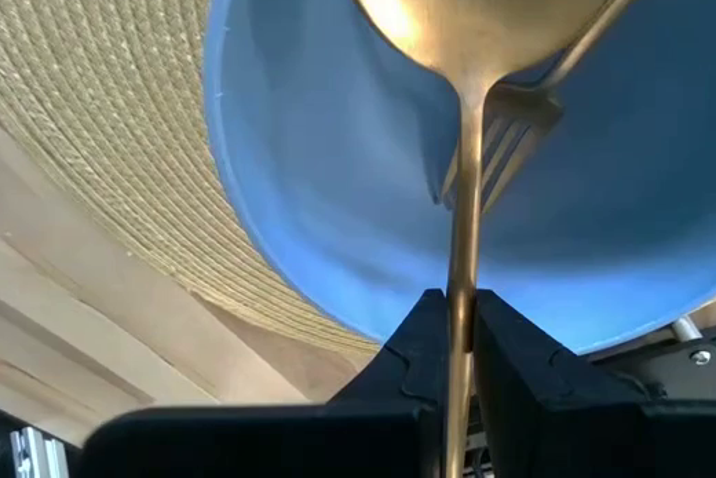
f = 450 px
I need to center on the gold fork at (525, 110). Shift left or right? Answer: Right
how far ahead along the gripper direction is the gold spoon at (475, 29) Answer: 16 mm
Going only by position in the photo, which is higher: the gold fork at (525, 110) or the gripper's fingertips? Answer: The gold fork at (525, 110)
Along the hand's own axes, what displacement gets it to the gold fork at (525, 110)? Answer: Right: 25 mm, then up: 40 mm, then forward: 65 mm
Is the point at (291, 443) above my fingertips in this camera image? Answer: No
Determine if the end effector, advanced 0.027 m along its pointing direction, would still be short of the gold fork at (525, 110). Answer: Yes
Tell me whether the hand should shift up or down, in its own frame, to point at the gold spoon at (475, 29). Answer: Up
